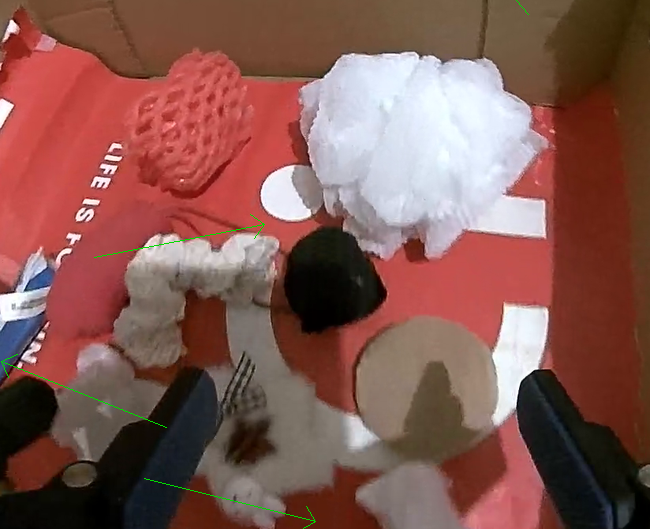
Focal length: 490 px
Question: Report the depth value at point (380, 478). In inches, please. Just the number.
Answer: 6.2

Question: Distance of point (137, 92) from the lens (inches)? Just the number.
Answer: 11.4

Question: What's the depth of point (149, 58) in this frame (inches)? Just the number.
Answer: 11.0

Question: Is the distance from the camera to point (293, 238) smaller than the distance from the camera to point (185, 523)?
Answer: no

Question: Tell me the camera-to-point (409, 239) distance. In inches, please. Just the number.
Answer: 8.5

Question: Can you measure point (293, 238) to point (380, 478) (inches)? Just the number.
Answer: 4.5

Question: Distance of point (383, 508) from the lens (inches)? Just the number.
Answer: 5.9

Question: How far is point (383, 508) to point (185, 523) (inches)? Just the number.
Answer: 3.2

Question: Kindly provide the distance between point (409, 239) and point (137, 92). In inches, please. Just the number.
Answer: 8.1

